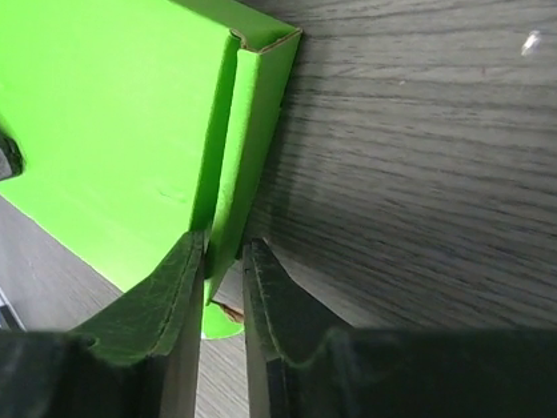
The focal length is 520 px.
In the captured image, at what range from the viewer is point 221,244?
14.3cm

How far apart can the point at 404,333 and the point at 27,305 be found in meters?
0.528

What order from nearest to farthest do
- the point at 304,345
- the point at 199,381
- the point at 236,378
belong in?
the point at 304,345, the point at 236,378, the point at 199,381

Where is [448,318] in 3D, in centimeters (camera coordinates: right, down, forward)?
(3.5, 2.3, 11.2)

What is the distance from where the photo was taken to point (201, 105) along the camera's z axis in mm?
121

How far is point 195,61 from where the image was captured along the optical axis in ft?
0.382

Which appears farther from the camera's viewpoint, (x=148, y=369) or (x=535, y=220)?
(x=535, y=220)

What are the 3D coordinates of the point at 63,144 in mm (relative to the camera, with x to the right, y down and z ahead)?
(-69, -21, 162)

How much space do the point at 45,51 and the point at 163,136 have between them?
4.9 cm

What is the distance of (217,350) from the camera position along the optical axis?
0.641 feet

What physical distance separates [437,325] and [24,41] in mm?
138

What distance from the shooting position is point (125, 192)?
0.153 m

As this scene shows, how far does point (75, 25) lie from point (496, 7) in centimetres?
10.3

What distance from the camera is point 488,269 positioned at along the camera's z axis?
10.3 cm

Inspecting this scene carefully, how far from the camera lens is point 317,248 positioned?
13.9 centimetres

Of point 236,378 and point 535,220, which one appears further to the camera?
point 236,378

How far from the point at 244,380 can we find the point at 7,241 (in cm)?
42.4

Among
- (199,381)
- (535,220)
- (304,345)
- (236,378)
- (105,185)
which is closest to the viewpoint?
(304,345)

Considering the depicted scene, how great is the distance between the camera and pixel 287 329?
8.0 centimetres

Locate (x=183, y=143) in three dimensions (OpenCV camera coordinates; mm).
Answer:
(-24, -17, 130)

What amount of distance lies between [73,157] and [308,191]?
0.256 ft

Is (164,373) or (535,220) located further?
(535,220)

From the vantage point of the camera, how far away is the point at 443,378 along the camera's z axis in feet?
0.113
